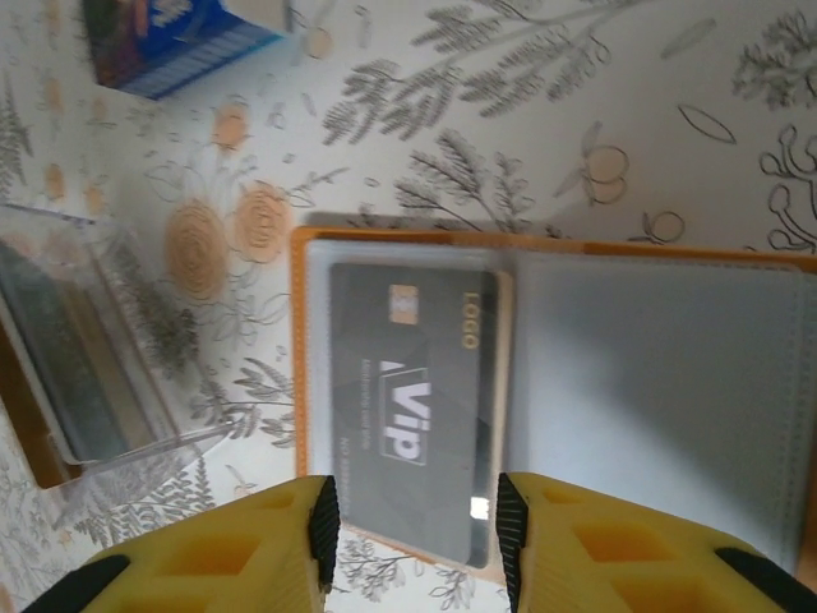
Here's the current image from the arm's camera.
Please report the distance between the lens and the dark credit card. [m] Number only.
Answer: 0.141
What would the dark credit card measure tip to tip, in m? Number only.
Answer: 0.086
